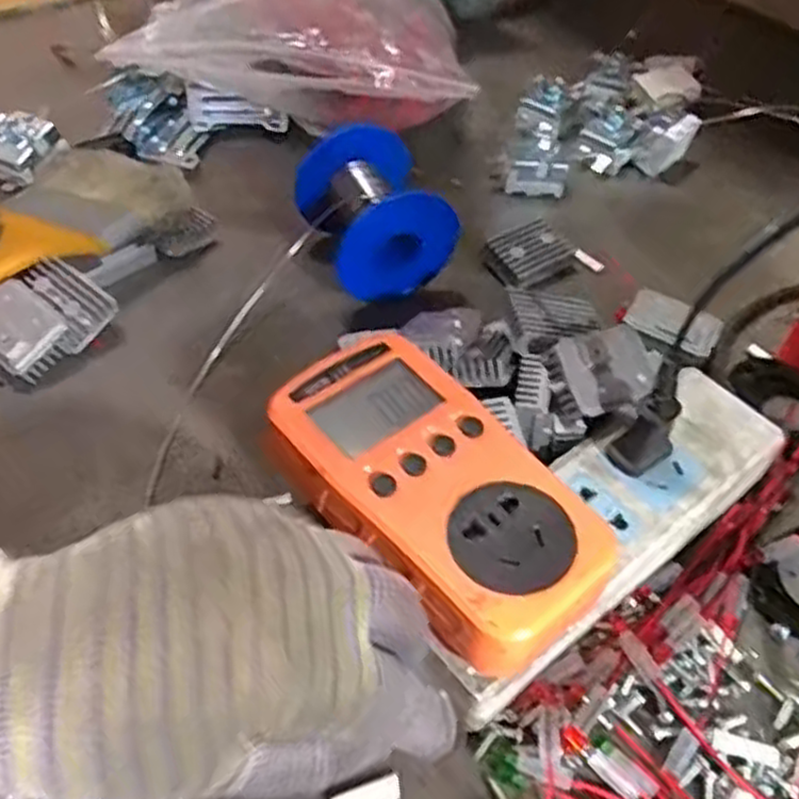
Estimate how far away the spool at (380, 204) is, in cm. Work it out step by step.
Endpoints: (319, 140), (426, 284)
Physical size ≈ 9.4 cm
Apparent size = √((426 - 319)² + (284 - 140)²) = 179 px
Focal length ≈ 790 px
Distance = focal length · physical size / apparent size = 790 · 9.4 / 179 = 41.5 cm
